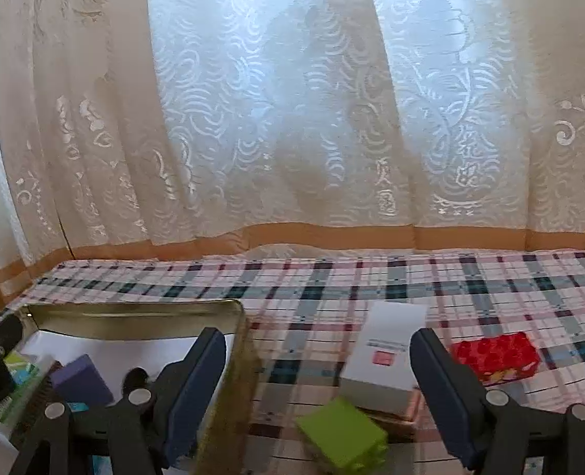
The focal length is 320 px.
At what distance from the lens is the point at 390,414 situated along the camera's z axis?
153 millimetres

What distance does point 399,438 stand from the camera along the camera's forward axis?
0.15m

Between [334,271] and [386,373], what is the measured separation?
20.2cm

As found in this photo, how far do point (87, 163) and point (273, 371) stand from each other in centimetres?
42.3

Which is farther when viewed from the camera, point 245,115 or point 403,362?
point 245,115

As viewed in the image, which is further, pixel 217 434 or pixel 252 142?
pixel 252 142

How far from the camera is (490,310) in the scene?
24.3 cm

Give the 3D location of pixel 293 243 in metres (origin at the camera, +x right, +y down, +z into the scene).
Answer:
(0.002, 0.008, 0.405)

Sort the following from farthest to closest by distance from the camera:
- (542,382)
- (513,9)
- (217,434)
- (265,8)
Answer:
(265,8) → (513,9) → (542,382) → (217,434)

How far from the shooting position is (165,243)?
0.44m

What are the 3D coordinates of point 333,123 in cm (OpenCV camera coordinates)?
(4.2, -12.2, 32.3)

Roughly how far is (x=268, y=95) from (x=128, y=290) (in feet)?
1.00

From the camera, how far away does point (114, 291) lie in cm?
38.0

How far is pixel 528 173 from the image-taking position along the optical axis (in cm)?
28.8

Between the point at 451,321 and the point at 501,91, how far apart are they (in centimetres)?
23.9

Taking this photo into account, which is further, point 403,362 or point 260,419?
point 260,419

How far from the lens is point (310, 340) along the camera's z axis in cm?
25.4

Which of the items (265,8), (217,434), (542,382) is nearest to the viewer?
(217,434)

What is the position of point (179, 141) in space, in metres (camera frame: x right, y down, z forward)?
(-0.139, -0.118, 0.361)

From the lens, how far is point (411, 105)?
298 mm

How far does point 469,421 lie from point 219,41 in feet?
1.35

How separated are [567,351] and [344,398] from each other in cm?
19.0

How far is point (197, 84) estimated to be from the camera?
33.2 cm
